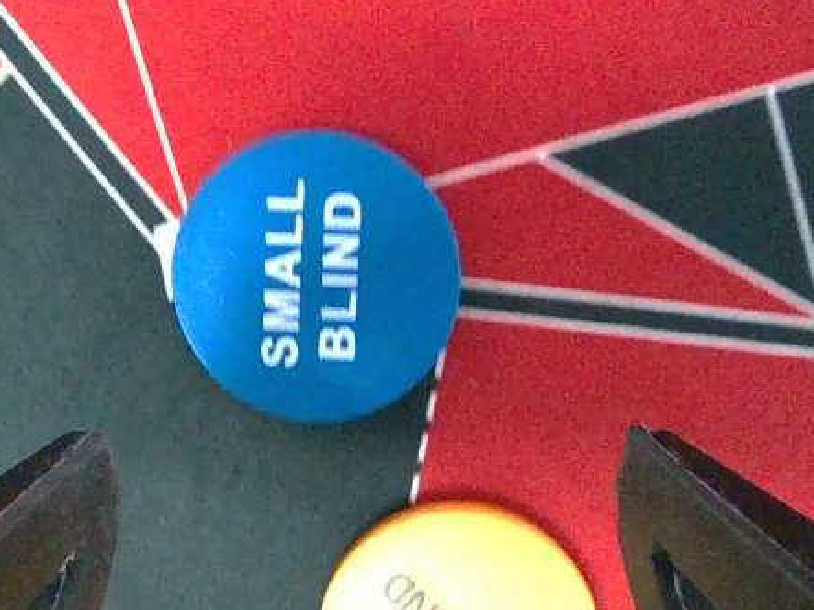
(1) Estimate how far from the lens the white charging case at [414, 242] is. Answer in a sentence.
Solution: I don't see the white charging case anywhere in the frame.
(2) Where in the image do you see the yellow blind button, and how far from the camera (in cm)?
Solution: [460, 583], 12.2 centimeters
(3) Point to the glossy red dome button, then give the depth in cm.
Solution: I can't tell, because I don't see any glossy red dome button.
